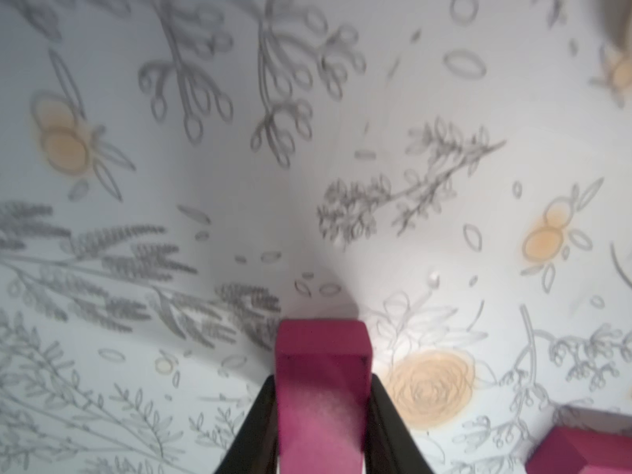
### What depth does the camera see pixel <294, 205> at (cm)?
Depth: 7.6 centimetres.

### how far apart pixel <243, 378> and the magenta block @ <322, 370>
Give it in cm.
~3.7 centimetres

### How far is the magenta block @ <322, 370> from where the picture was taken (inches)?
Depth: 3.0 inches.

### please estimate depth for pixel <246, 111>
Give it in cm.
Its depth is about 6.7 centimetres.

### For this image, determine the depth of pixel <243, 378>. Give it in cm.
9.7 centimetres, roughly.

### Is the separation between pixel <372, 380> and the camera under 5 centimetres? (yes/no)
no

